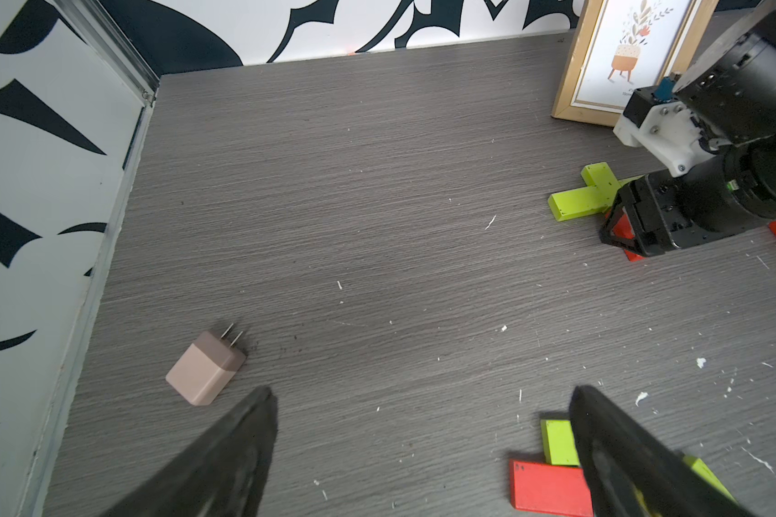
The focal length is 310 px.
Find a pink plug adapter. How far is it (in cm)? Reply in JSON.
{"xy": [203, 372], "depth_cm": 26.8}
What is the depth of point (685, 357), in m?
0.299
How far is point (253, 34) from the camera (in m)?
0.477
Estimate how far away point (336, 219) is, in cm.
36.8
